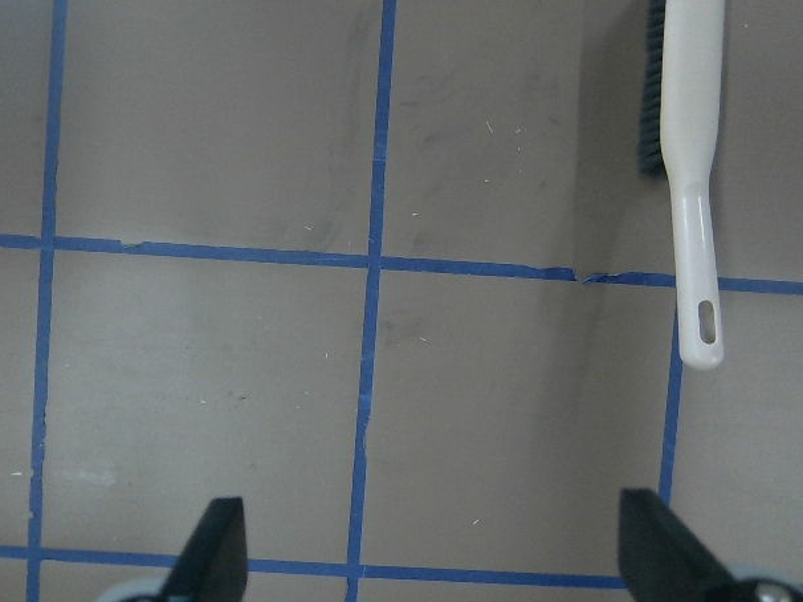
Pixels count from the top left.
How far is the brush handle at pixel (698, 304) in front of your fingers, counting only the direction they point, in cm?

23.9

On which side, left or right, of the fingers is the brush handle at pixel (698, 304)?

right

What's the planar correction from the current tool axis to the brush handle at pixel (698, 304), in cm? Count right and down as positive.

[18.9, -2.2]

